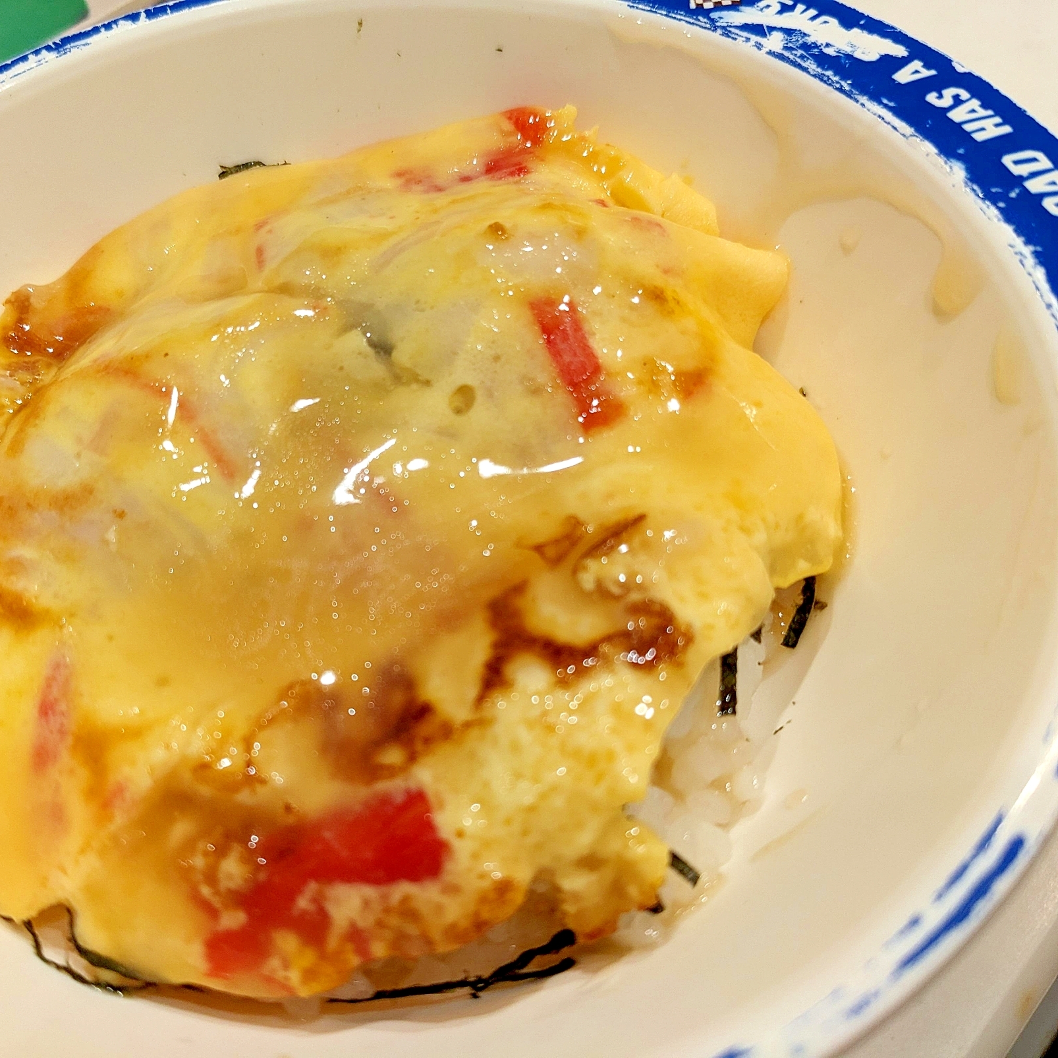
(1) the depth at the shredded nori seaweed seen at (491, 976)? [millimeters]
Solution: 142 millimeters
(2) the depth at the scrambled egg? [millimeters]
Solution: 146 millimeters
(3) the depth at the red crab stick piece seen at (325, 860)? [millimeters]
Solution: 135 millimeters
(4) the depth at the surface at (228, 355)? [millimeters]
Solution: 154 millimeters
